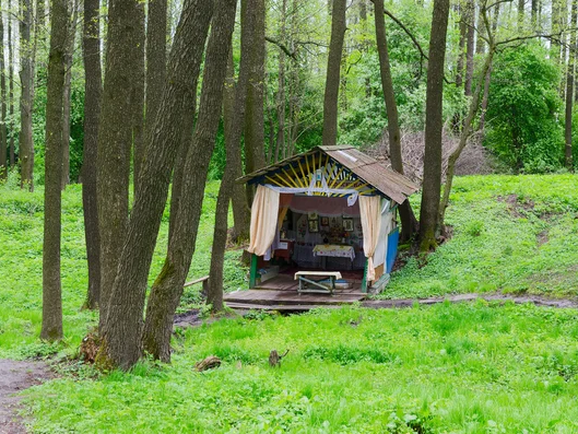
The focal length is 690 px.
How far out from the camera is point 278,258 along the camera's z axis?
66.5 feet

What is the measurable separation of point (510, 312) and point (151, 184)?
7.30 metres

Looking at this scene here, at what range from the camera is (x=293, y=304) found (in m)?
16.0

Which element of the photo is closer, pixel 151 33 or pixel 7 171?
pixel 151 33

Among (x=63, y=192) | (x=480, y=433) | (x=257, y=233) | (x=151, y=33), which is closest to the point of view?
(x=480, y=433)

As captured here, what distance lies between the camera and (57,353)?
983cm

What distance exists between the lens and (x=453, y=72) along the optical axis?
36321 mm

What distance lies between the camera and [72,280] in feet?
60.7

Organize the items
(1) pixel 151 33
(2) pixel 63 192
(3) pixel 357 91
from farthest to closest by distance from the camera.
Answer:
(3) pixel 357 91, (2) pixel 63 192, (1) pixel 151 33

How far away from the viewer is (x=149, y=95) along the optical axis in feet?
44.0

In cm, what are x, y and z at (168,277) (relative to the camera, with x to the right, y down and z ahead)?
(-158, 79, 900)

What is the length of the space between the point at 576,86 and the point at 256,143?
124 ft

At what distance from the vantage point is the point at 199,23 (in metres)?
7.94

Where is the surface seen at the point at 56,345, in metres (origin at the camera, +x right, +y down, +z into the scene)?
(-3.52, 1.95, 10.30)

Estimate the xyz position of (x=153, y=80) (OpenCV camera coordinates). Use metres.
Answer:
(-2.63, -2.65, 13.27)

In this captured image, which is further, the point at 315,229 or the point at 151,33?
the point at 315,229

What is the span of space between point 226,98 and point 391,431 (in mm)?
16602

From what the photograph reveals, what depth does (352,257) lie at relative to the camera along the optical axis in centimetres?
1939

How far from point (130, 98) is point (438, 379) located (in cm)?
528

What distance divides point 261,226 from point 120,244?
28.1 ft

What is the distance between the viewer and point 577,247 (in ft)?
54.8

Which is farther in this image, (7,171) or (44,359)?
(7,171)

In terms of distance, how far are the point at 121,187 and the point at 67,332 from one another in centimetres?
417
